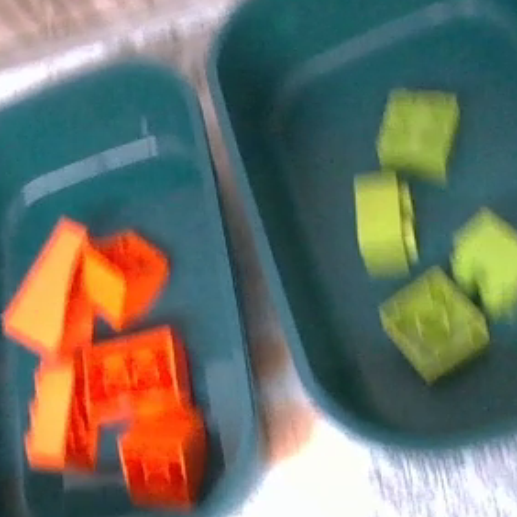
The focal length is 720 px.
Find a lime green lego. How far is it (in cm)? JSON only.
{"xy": [431, 319], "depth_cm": 30.6}
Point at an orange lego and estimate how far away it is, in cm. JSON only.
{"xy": [164, 446], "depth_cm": 32.4}
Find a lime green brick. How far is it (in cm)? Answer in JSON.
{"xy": [420, 125], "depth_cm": 33.8}
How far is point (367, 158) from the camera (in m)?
0.36
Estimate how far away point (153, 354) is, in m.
0.35
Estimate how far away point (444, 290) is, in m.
0.31
